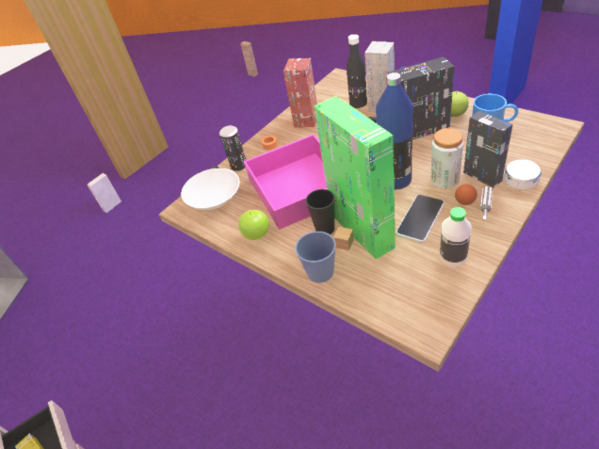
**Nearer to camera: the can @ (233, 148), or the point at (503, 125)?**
point at (503, 125)

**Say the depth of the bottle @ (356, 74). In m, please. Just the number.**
1.50

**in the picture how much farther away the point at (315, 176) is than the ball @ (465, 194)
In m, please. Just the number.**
0.20

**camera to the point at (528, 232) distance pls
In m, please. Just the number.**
2.21

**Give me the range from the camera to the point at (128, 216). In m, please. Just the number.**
2.74

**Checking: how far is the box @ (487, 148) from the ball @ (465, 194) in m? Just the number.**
0.13

